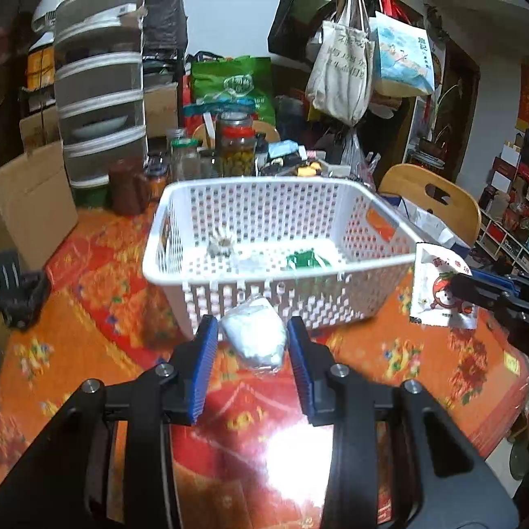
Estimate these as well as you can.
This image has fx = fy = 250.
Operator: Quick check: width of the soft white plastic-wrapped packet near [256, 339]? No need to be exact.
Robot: My estimate is 3 cm.
